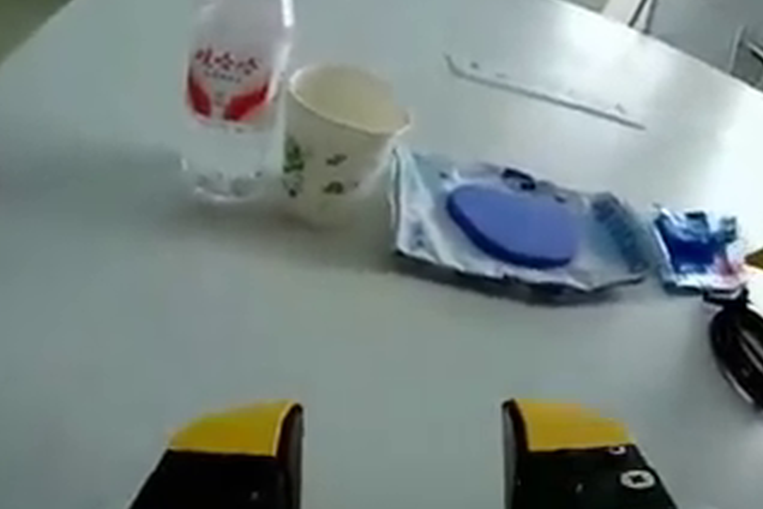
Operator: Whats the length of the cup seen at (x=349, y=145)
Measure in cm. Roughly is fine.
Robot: Looks like 9 centimeters.
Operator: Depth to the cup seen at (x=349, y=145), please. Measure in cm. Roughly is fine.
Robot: Depth: 27 centimeters.
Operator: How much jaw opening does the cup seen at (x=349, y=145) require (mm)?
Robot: Roughly 62 millimeters.
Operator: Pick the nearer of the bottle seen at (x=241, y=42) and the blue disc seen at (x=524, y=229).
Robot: That's the bottle.
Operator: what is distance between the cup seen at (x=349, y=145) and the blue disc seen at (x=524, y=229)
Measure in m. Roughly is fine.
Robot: Around 0.15 meters.
